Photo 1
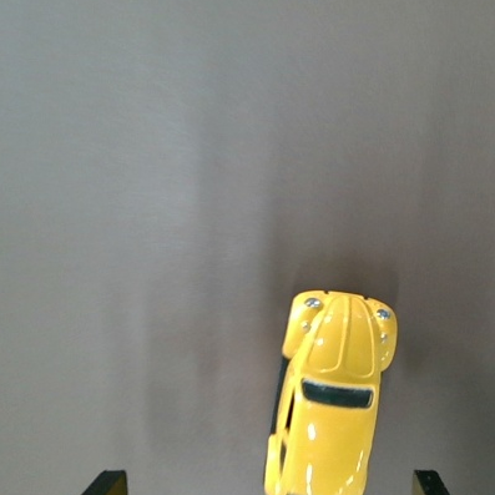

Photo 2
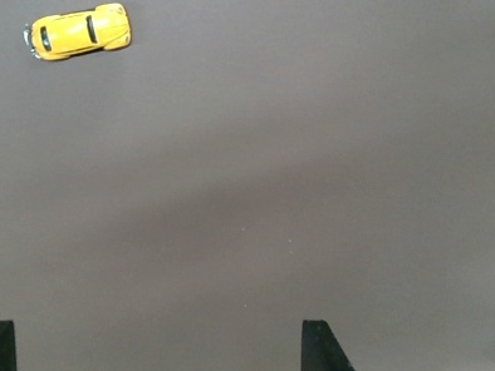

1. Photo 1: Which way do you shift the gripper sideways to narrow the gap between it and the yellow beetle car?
right
